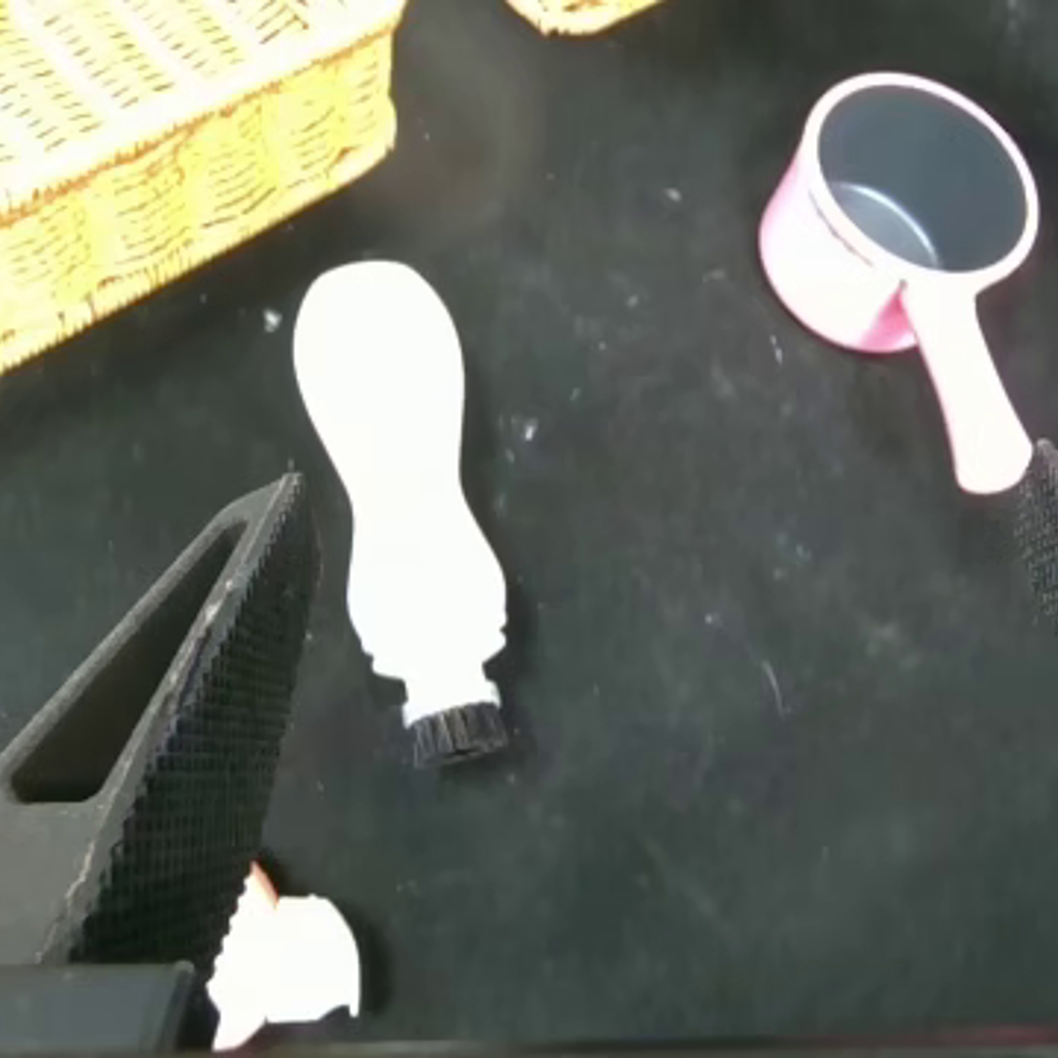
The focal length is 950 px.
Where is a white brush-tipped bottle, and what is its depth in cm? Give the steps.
Pixel: (377, 336)
Endpoints: (357, 266), (466, 757)
Span in pixels = sqrt((466 - 357)^2 + (757 - 266)^2) = 503 px
Real span ≈ 14.7 cm
Distance from the camera = focal length * real span / span in pixels = 950 * 14.7 / 503 = 27.8 cm
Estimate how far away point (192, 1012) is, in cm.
6.0
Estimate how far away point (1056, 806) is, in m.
0.31
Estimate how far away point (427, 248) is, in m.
0.33
